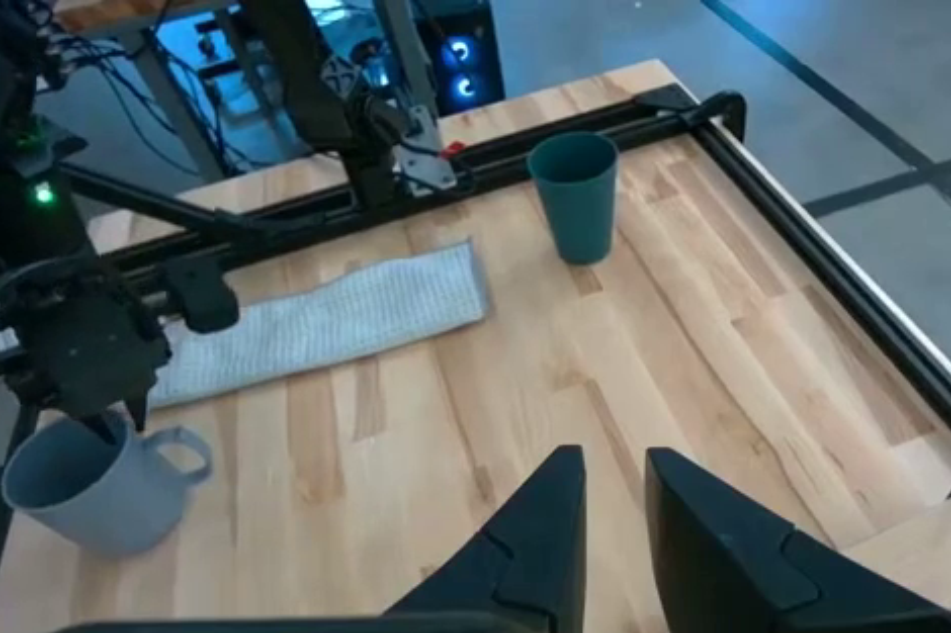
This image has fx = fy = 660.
> If I put my fingers on the right side of the dark green cup, from the camera's view, are they between the dark green cup and the handle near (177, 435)?
No.
> Which of the two gets the larger horizontal pixel coordinate, the handle or the dark green cup?
The dark green cup.
> To set a sponge in the same half of the image as the mug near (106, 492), should the robot put it in the left or right half?
Left.
